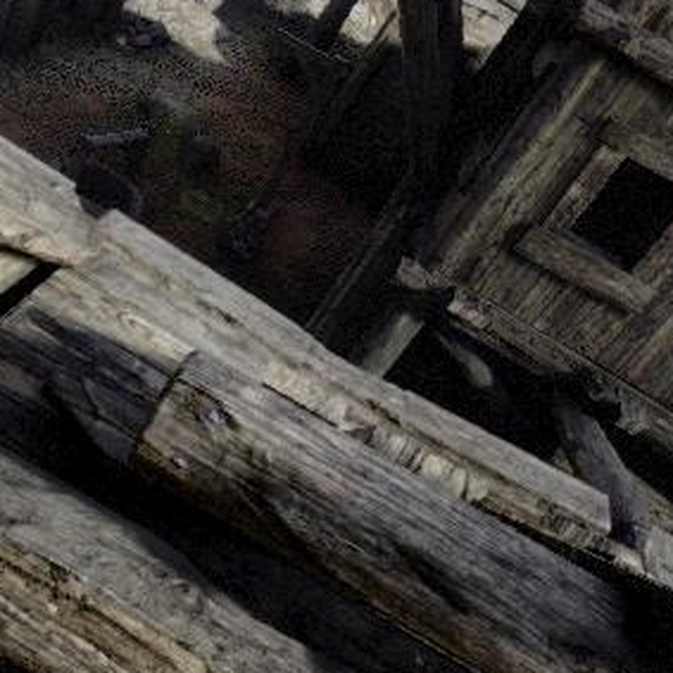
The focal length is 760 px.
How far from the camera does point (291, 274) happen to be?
17.3 meters

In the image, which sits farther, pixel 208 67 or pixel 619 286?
pixel 208 67

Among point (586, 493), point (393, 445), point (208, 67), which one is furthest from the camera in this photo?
point (208, 67)

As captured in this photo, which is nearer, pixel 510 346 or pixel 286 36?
pixel 510 346

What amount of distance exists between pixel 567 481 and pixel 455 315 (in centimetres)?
248

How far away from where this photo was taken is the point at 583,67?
6.83 meters

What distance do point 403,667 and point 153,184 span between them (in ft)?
49.0

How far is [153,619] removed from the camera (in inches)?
131

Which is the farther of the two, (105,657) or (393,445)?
(105,657)

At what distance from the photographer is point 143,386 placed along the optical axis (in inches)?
179

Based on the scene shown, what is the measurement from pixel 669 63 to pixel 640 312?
7.59 ft

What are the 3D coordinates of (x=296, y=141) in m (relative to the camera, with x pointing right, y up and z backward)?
(-0.90, 4.04, -15.56)

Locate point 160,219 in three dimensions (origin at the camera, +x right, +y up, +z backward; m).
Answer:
(-3.94, 2.58, -16.38)

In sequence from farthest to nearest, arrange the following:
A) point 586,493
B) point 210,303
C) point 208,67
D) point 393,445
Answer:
point 208,67, point 586,493, point 210,303, point 393,445

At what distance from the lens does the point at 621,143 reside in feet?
23.1

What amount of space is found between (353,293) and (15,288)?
18.2 feet

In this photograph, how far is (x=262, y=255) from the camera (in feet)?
57.1

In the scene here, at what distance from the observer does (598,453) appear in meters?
6.94

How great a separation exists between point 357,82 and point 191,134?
195 inches

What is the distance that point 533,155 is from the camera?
720 cm

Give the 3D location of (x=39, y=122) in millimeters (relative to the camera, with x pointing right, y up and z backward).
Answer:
(-6869, 4916, -16717)

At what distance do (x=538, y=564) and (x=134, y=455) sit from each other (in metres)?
0.68

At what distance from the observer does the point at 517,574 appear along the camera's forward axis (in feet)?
4.06
